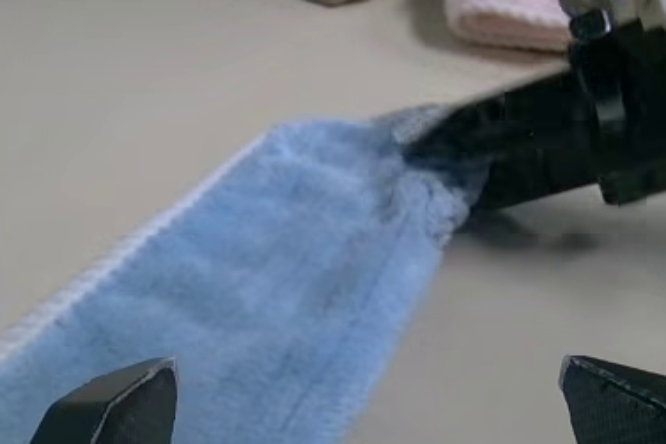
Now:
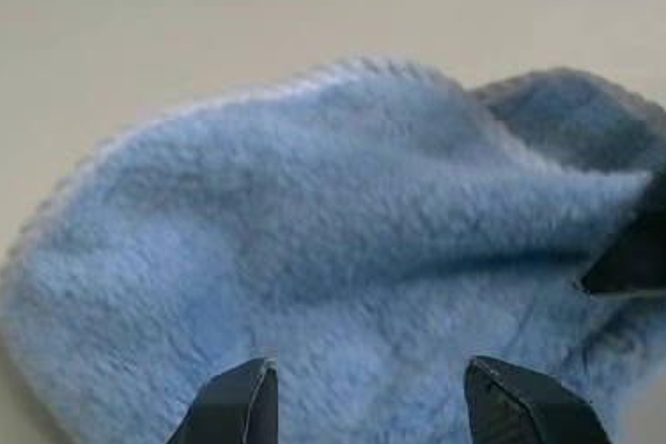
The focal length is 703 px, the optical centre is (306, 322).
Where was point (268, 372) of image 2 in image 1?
on the gripper
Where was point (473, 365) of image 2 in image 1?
on the gripper
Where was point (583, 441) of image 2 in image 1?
on the gripper
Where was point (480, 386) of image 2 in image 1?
on the gripper
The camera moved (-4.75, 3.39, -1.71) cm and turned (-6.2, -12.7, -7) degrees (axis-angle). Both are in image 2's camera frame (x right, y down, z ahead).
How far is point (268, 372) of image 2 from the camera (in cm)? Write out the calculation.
In image 1: it moves with the camera, so can't triangulate
Depth ≈ 9.5 cm
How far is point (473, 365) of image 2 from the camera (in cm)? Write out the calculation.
In image 1: it moves with the camera, so can't triangulate
Depth ≈ 10.0 cm
